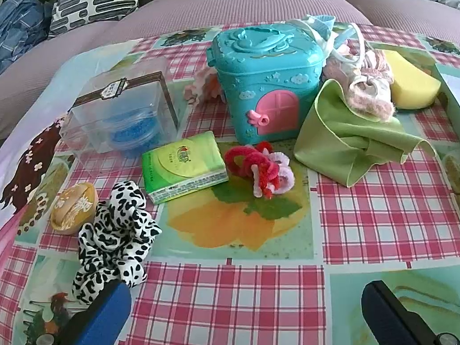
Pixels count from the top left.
From the image, the width of the green tissue pack is estimated at 6.3 centimeters.
